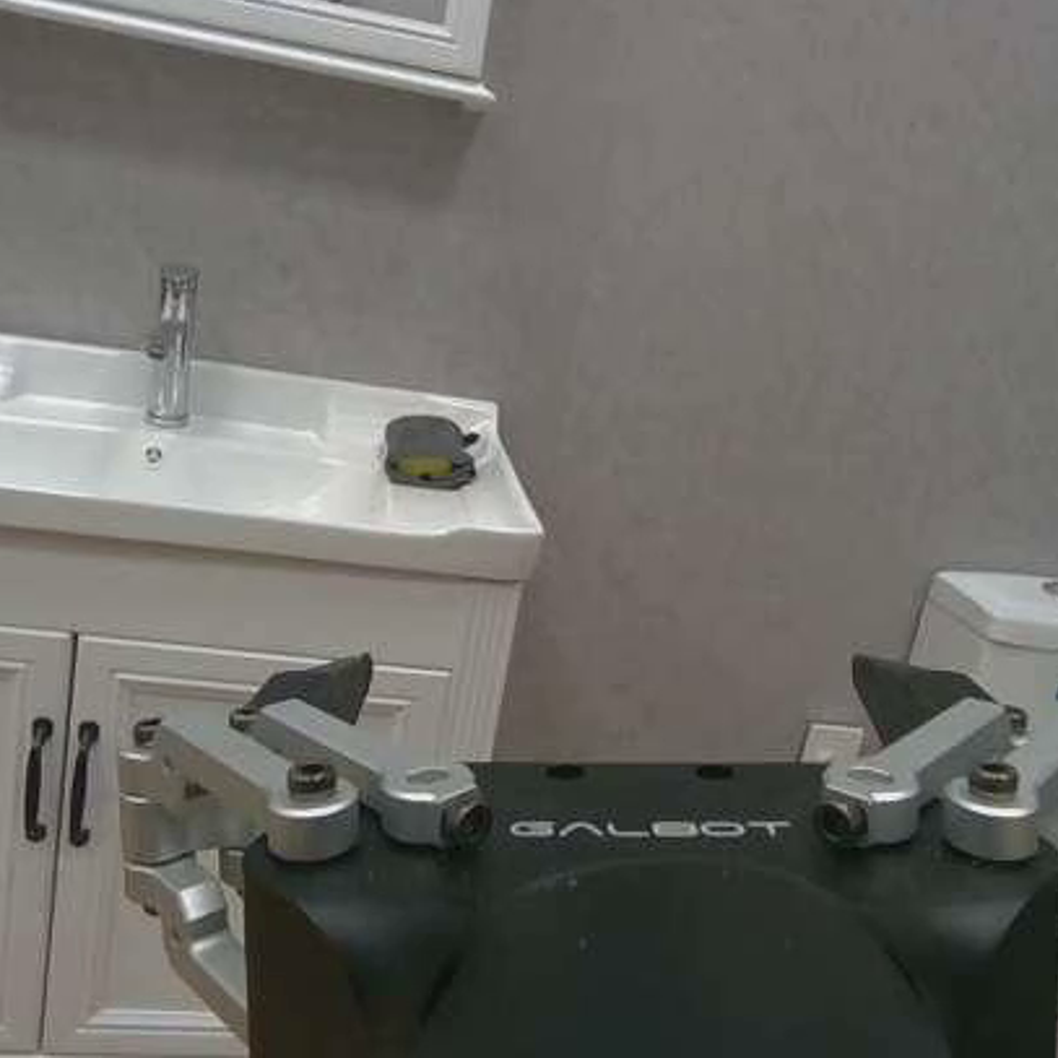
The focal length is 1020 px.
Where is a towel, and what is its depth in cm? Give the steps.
Pixel: (430, 451)
Endpoints: (386, 447), (472, 454)
Size in pixels = √((472 - 386)² + (454 - 447)²) = 86 px
Physical size ≈ 9.9 cm
Depth = focal length · physical size / size in pixels = 1020 · 9.9 / 86 = 117.4 cm
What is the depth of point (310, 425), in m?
1.298
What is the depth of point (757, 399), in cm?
141.4
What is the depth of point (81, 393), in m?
1.243
